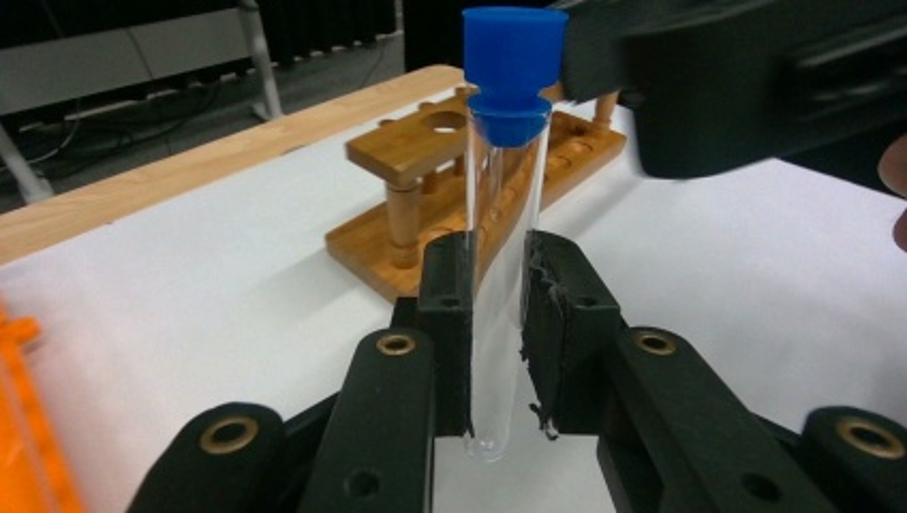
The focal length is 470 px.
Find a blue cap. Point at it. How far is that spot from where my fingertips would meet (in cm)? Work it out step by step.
Where the fingertips would meet: pixel (493, 288), depth ≈ 11.4 cm
Blue cap: pixel (512, 35), depth ≈ 5.7 cm
Forward = object depth - fingertip depth = 5.7 - 11.4 = -5.7 cm
Right of the fingertips ≈ -0.2 cm
Down from the fingertips ≈ -3.5 cm
Total distance = √(forward² + right² + down²) = √((-5.7)² + (-0.2)² + (-3.5)²) = 6.7 cm
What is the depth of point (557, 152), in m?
0.345
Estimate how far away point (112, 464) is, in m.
0.181
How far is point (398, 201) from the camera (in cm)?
22.0
